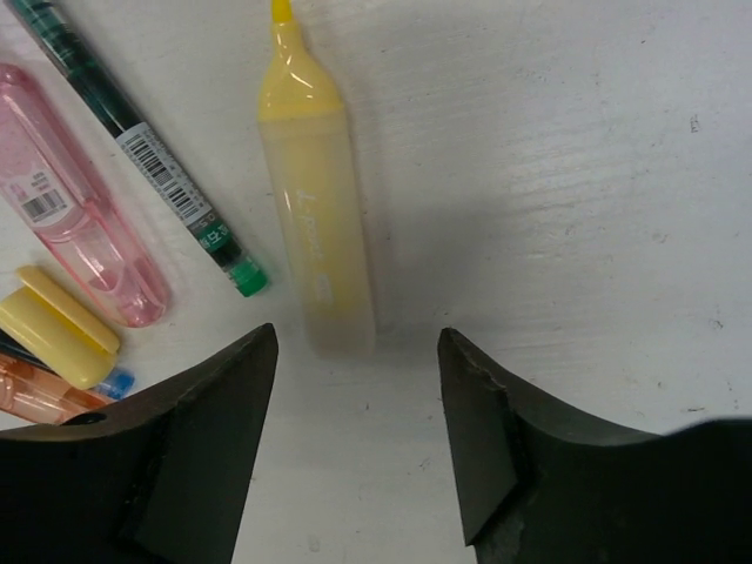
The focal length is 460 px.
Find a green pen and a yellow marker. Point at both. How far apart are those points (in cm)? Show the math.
Green pen: pixel (176, 188), depth ≈ 13.3 cm
Yellow marker: pixel (317, 223), depth ≈ 13.4 cm
Offset across the image ≈ 4.2 cm
Depth offset = 13.4 - 13.3 = 0.1 cm
Distance = √(offset across the image² + depth offset²) = √(4.2² + 0.1²) = 4.2 cm
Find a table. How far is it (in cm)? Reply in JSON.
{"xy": [564, 176], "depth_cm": 13.0}
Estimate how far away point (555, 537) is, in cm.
6.2
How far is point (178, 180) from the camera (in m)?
0.133
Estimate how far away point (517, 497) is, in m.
0.069
